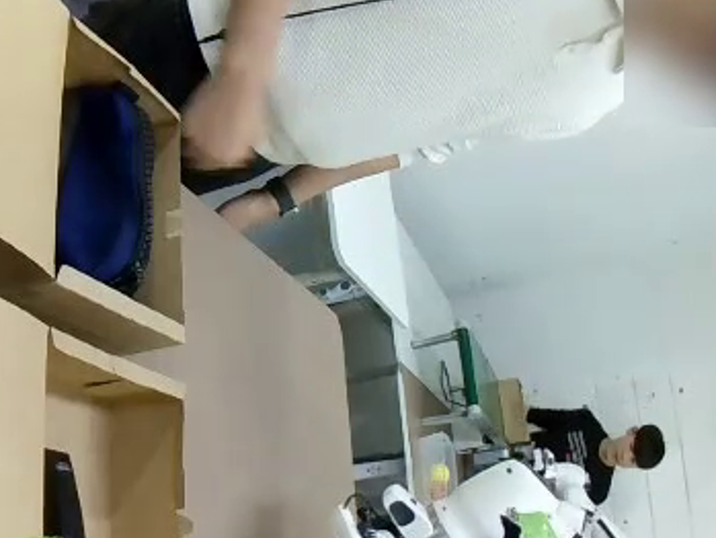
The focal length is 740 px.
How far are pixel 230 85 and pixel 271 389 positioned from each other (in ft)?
1.37

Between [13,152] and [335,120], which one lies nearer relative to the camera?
[13,152]

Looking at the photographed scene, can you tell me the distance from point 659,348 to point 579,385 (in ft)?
1.64

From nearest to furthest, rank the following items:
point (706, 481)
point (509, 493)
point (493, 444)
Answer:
point (509, 493)
point (493, 444)
point (706, 481)

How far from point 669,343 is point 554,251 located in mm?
820

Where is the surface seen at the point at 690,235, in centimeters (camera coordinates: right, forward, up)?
(184.9, 386.6, 22.2)

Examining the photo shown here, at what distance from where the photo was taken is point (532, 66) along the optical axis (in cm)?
88.7

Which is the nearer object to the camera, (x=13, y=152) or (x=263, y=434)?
(x=13, y=152)

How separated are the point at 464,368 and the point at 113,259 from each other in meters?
1.76

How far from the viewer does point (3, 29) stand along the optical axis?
0.45 m

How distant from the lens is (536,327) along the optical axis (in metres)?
4.13

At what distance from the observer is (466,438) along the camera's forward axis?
7.967 feet

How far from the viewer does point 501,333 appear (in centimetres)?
418.6

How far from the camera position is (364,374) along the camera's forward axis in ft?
7.07

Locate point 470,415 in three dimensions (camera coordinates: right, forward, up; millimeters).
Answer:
(360, 2291, -452)

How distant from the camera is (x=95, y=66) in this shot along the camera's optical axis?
0.63m

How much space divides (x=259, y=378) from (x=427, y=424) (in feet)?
4.36

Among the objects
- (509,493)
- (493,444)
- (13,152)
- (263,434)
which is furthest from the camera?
(493,444)

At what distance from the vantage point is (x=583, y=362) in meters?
3.98

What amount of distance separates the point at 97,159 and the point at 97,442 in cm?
25.6

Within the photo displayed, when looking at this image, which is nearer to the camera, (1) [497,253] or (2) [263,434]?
(2) [263,434]

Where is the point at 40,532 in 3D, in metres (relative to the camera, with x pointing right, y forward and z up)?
(-0.191, 0.401, -0.158)

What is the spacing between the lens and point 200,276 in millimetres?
881
